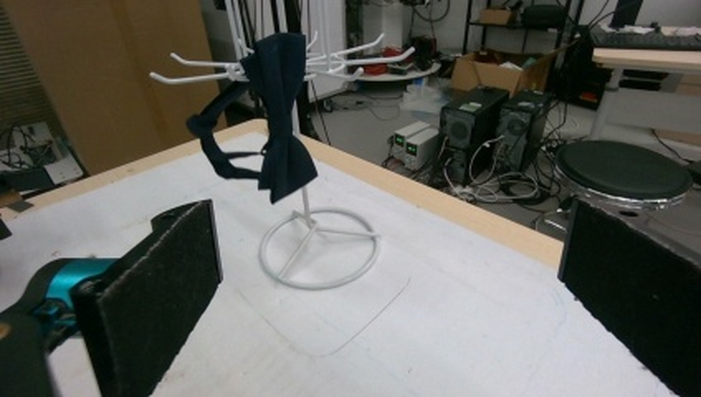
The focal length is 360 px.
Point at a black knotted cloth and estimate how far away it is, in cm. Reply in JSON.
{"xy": [273, 66], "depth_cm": 23.2}
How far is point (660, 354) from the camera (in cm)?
6.4
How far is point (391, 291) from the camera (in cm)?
35.3
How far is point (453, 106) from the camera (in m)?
1.561
